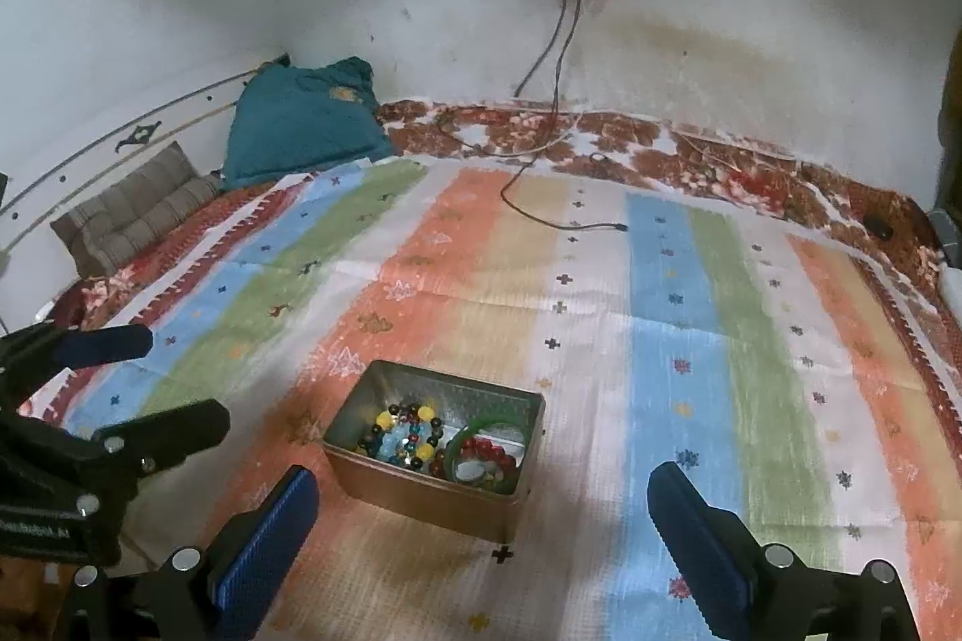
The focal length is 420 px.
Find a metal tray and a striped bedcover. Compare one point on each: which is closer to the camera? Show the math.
Metal tray: pixel (465, 509), depth ~ 26.0 cm
Striped bedcover: pixel (736, 346), depth ~ 43.3 cm
Comparison: 26.0 < 43.3
Closer: metal tray
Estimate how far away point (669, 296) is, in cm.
49.4
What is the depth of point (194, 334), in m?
0.439
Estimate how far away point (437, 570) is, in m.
0.265
